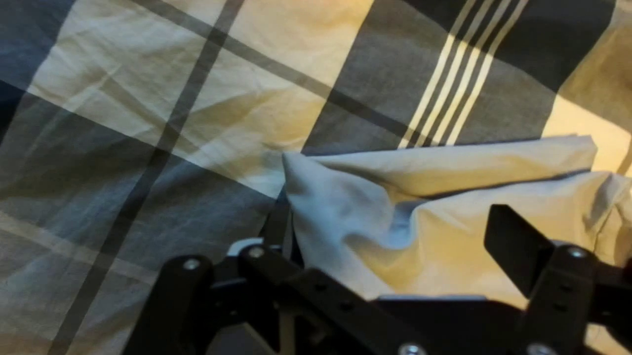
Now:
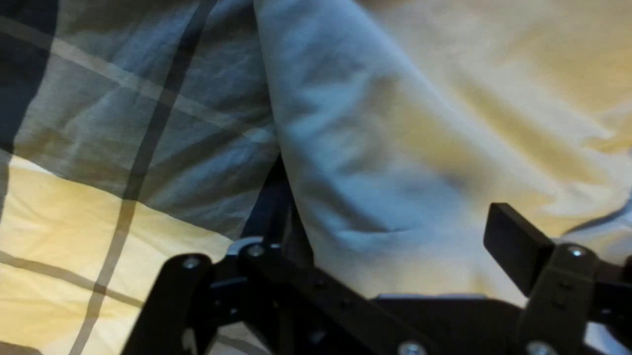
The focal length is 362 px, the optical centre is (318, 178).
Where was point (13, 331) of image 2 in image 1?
out of view
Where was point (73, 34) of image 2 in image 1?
[3, 200]
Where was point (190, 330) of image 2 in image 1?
on the gripper
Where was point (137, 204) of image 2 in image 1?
out of view
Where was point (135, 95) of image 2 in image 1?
[67, 260]
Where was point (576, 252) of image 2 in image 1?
on the gripper
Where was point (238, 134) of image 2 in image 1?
hidden
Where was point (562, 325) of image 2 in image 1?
on the gripper
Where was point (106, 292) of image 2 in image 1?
out of view
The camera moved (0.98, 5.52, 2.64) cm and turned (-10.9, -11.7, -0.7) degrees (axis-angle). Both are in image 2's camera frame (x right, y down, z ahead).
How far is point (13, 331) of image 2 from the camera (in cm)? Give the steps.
Same point in image 1: out of view, so can't triangulate
Depth ≈ 27.7 cm
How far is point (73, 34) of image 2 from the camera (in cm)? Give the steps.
Same point in image 1: (3, 200)
Lens distortion: small
With the camera's turn undone = (3, 200) rotated by (10.9, 11.7, 0.7) degrees = (113, 129)
Shift in y = 129 - 34 = 95 px
Pixels from centre = 129 - 178 = -49 px
Depth = (focal length * move down - pixels from centre * move ahead) / shift = (362 * 5.52 - (-49) * 2.64) / 95 = (1998.24 - (-129.36)) / 95 = 2127.6 / 95 = 22.4 cm
